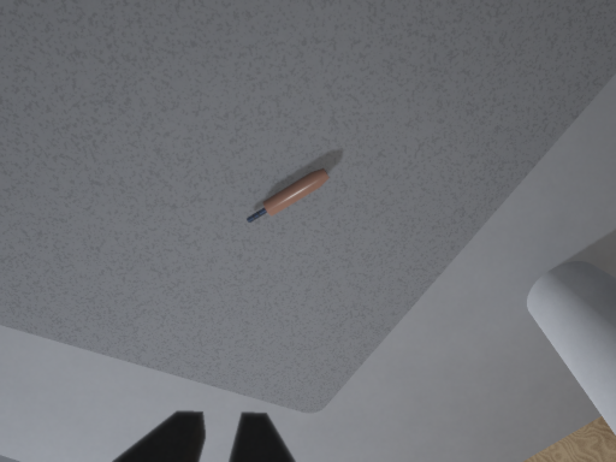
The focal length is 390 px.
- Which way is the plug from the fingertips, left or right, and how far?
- Approximately 0.007 metres to the right.
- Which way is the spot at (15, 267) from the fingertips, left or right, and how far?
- Approximately 0.160 metres to the left.
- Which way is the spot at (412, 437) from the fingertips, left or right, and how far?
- Approximately 0.113 metres to the right.
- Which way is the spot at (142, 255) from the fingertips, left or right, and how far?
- Approximately 0.086 metres to the left.
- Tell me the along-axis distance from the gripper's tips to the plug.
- Approx. 0.144 metres.
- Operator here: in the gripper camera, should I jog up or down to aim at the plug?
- That's a move up.
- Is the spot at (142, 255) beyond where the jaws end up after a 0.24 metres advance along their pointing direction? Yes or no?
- no
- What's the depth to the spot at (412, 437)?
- 0.364 metres.
